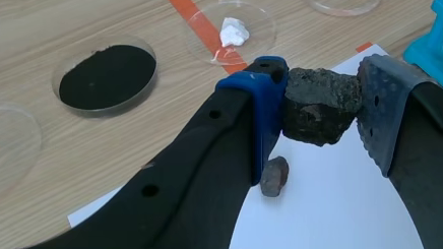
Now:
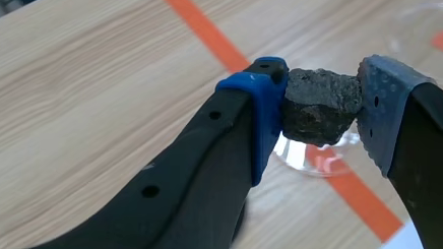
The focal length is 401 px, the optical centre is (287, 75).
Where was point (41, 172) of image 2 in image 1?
[0, 49]
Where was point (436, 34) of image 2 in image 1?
out of view
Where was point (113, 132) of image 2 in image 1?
[64, 28]
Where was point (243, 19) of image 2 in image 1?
out of view
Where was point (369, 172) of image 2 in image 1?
hidden
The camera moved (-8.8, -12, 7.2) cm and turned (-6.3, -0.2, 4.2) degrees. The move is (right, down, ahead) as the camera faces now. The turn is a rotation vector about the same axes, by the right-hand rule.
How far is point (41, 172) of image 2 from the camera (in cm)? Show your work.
In image 1: (0, 49)
Lens distortion: small
With the camera's turn undone = (0, 49) rotated by (6.3, 0.2, -4.2) degrees = (-4, 26)
Shift in y = 26 - 172 = -146 px
Pixels from centre = 26 - 75 = -49 px
Depth = (focal length * move down - pixels from centre * move ahead) / shift = (401 * (-12) - (-49) * 7.2) / (-146) = (-4812 - (-352.8)) / (-146) = -4459.2 / (-146) = 30.5 cm
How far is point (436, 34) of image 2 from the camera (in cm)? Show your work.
In image 1: out of view, so can't triangulate
Depth by eye: about 36.7 cm
